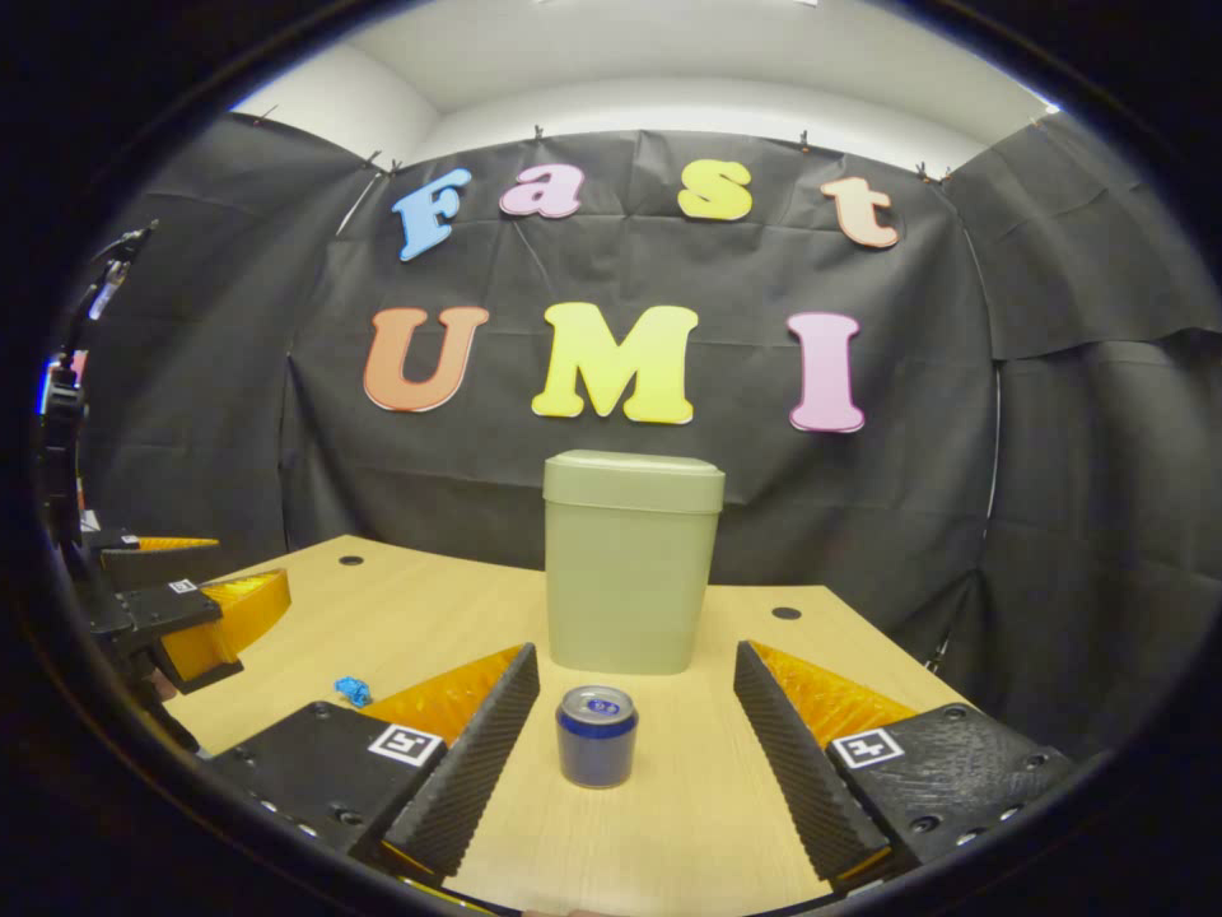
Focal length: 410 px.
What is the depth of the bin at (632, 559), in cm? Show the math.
Actual span: about 18.5 cm
Opposite edges: (545, 558), (710, 571)
Span in pixels = sqrt((710 - 545)^2 + (571 - 558)^2) = 166 px
Depth = focal length * actual span / span in pixels = 410 * 18.5 / 166 = 45.7 cm
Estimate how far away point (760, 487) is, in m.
0.82
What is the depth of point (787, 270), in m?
0.82
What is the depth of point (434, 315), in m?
0.84
